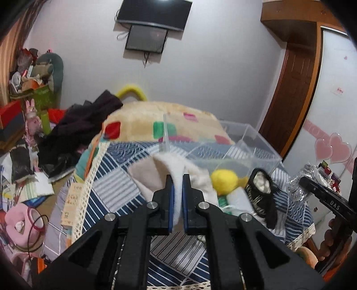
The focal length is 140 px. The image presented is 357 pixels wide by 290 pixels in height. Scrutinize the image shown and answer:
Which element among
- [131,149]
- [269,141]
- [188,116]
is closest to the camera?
[131,149]

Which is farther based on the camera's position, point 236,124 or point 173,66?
point 173,66

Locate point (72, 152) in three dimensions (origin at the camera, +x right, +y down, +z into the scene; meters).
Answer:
(-0.512, 0.043, 0.512)

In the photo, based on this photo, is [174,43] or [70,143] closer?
[70,143]

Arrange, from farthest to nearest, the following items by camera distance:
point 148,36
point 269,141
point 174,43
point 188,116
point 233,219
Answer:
point 269,141, point 174,43, point 148,36, point 188,116, point 233,219

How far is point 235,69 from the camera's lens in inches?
60.30

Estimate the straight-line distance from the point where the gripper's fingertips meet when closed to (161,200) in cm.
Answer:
4.9

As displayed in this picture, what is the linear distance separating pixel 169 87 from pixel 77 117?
1128mm

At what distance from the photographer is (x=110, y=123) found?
565 mm

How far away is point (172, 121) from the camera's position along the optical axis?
0.334 metres

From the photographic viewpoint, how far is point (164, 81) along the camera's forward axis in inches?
56.81

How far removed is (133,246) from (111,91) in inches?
63.57

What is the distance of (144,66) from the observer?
4.219ft

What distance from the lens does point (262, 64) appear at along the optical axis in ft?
5.069

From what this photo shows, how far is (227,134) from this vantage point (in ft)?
1.249

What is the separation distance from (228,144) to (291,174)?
120.0cm

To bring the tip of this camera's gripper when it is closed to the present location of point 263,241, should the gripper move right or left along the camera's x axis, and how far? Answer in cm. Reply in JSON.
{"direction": "right", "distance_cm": 4.2}

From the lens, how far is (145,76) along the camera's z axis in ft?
4.443

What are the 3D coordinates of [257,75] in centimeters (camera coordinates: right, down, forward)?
(117.8, -104.5, 163.7)

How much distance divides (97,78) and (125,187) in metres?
1.493

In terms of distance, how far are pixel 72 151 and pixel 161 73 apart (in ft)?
4.066

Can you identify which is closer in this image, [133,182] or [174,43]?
[133,182]

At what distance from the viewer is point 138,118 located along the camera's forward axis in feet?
1.924

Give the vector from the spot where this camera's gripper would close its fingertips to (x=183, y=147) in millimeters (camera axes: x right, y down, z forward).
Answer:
(12, -26, 220)

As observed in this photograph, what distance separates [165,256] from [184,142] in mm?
284

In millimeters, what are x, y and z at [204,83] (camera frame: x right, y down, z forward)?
(309, -755, 1565)

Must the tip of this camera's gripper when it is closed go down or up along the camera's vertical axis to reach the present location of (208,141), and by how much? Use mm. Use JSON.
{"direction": "up", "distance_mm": 44}
